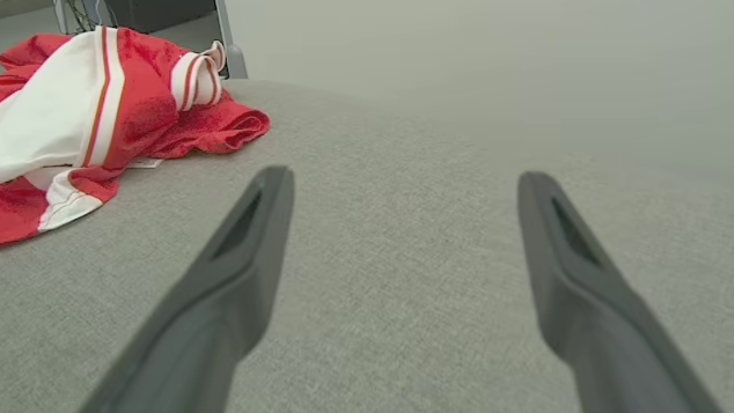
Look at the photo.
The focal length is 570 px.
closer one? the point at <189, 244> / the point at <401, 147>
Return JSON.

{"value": "point at <189, 244>"}

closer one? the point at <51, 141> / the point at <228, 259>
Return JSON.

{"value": "point at <228, 259>"}

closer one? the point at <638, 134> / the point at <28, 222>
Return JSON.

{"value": "point at <28, 222>"}

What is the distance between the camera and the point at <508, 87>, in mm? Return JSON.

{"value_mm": 751}

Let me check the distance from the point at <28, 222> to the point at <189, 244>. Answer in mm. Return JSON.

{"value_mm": 120}

